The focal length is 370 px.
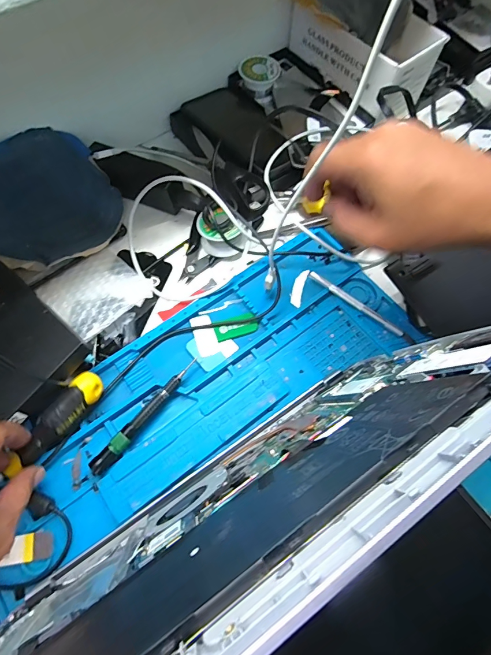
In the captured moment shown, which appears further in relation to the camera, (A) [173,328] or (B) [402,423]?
(A) [173,328]

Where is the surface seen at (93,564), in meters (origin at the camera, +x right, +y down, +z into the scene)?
(-0.120, 0.186, 0.289)

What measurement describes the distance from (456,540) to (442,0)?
2.463 feet

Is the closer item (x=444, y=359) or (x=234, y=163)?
(x=444, y=359)

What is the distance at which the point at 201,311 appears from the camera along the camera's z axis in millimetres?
391

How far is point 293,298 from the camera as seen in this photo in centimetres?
40.5

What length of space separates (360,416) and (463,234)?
0.142m

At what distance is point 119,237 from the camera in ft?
1.401

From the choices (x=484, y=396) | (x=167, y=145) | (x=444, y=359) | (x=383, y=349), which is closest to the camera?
(x=484, y=396)

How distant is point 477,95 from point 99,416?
23.88 inches

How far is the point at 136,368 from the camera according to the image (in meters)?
0.368

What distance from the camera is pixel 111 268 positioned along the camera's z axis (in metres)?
0.408

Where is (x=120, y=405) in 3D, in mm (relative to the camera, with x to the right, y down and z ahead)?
(-121, 75, 353)

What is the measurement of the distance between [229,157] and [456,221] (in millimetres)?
273

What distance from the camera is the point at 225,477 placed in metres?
0.259

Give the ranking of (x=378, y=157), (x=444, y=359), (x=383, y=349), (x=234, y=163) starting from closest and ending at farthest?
(x=444, y=359) < (x=378, y=157) < (x=383, y=349) < (x=234, y=163)

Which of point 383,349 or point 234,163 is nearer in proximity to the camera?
point 383,349

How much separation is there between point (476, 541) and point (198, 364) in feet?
0.946

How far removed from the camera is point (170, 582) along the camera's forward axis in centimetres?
14.5

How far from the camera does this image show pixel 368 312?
391mm

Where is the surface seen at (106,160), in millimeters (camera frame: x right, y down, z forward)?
(-157, -188, 412)

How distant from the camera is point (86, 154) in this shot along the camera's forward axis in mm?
414

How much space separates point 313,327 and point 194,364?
0.130m
